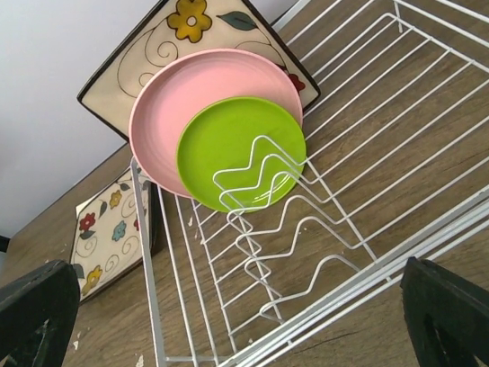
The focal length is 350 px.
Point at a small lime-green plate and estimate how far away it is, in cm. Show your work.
Position in the image: (216, 140)
Edges: (176, 156), (305, 151)
Size in pixels = sqrt((305 - 176)**2 + (156 - 151)**2) = 129 px
Actual size ~ 15.0 cm
Depth = focal length * actual size / size in pixels = 350 * 15.0 / 129 = 40.7 cm
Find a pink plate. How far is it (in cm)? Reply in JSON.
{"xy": [206, 77], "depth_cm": 38.3}
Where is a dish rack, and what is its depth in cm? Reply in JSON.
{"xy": [413, 165], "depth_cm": 35.6}
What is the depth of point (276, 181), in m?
0.424
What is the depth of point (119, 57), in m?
0.377
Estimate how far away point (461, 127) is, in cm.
34.4
